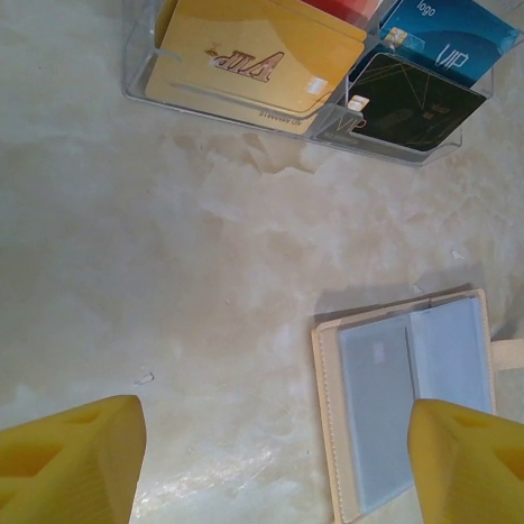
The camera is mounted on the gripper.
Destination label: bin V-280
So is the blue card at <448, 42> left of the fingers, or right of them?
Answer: That's right.
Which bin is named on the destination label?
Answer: The label names bin V-280.
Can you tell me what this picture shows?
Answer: Two yellow gripper fingers reach over a pale mottled surface with a clear rack of colourful cards and an open beige wallet with plastic sleeves.
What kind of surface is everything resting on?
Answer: The things are on a pale, mottled, slightly shiny surface that looks like stone.
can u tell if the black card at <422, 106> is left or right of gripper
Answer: Right, as far as I can tell.
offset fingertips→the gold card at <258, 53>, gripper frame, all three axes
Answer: Approximately 8 mm left, 68 mm up and 135 mm forward.
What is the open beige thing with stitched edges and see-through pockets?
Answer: A card wallet
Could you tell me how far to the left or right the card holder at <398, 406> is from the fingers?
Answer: Should be 70 mm right.
